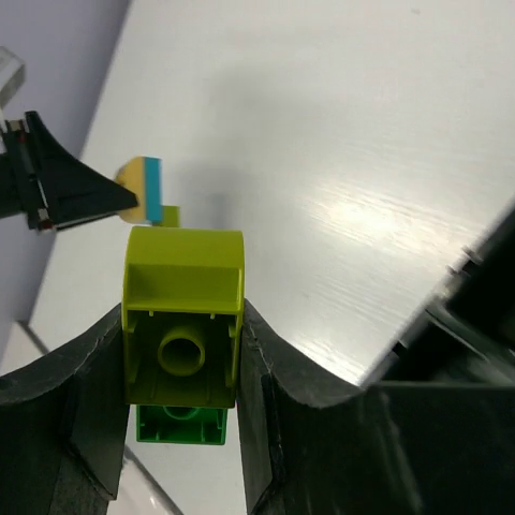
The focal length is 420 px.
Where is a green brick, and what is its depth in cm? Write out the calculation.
Pixel: (162, 424)
Endpoints: (138, 423), (226, 426)
Size in pixels = √((226 − 138)² + (426 − 423)²) = 88 px
True size ≈ 2.9 cm
Depth = focal length × true size ÷ size in pixels = 420 × 2.9 ÷ 88 = 13.8 cm
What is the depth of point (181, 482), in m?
0.472
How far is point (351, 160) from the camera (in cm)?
38.7
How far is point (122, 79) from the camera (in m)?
0.679
